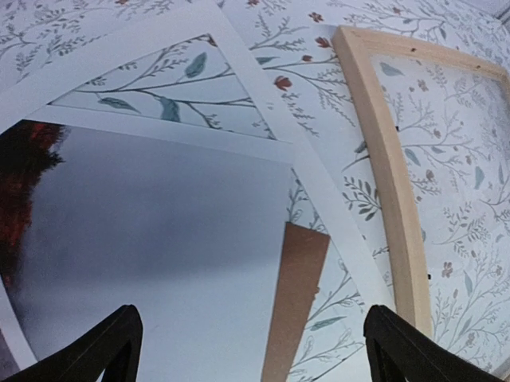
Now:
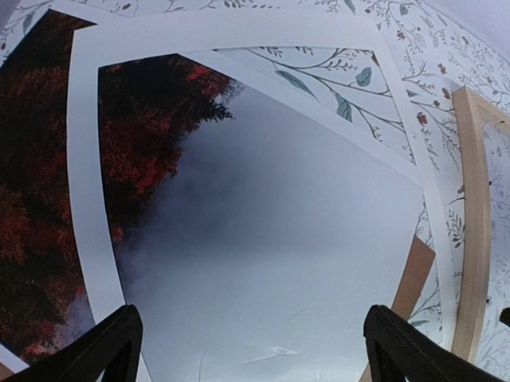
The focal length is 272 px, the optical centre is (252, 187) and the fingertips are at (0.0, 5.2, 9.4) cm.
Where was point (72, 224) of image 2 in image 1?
out of view
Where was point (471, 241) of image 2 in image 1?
[387, 207]
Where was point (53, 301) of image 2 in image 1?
out of view
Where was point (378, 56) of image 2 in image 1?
[217, 36]
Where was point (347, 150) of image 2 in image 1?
[178, 152]
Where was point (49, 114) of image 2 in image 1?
out of view
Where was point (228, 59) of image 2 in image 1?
[58, 107]
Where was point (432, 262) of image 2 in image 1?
[327, 247]
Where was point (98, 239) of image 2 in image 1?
out of view
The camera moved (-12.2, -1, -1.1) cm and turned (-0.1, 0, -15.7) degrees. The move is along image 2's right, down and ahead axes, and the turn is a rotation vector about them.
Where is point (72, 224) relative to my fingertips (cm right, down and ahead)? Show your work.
Same point in image 1: out of view, so can't triangulate
Estimated depth ≈ 15.1 cm
Right of the camera ≈ -11.8 cm
Down from the camera ≈ 2.5 cm
Offset = (right, down, depth) − fingertips = (-11.8, 2.5, 15.1) − (0.0, 5.2, 9.4) = (-11.8, -2.7, 5.7) cm
Between the fingers? no
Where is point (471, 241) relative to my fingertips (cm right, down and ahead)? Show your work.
Same point in image 1: (387, 207)
Lens distortion: too large to triangulate
Estimated depth ≈ 21.1 cm
Right of the camera ≈ 22.3 cm
Down from the camera ≈ 5.5 cm
Offset = (right, down, depth) − fingertips = (22.3, 5.5, 21.1) − (0.0, 5.2, 9.4) = (22.3, 0.3, 11.7) cm
Between the fingers? no
